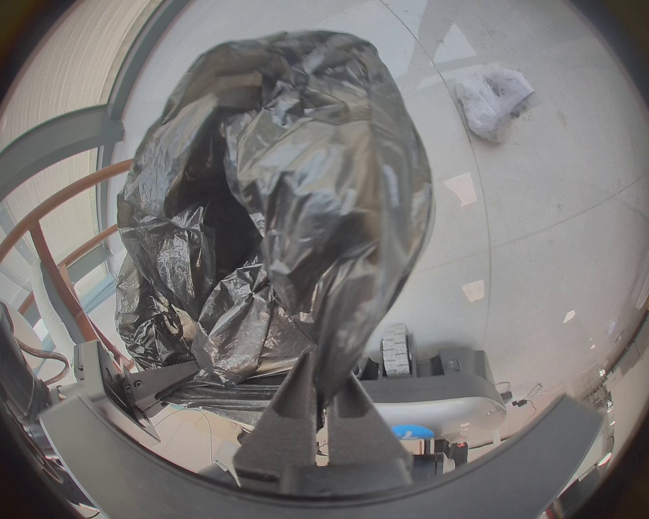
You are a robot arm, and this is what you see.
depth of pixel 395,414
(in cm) I'd estimate 22 cm.
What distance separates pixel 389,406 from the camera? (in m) Somewhere near 0.24 m.
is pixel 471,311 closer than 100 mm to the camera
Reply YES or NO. NO.
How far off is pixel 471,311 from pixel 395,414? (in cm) It comes to 29 cm.
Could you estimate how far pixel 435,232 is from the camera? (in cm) 28 cm from the camera.
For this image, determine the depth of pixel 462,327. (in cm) 36 cm or so.
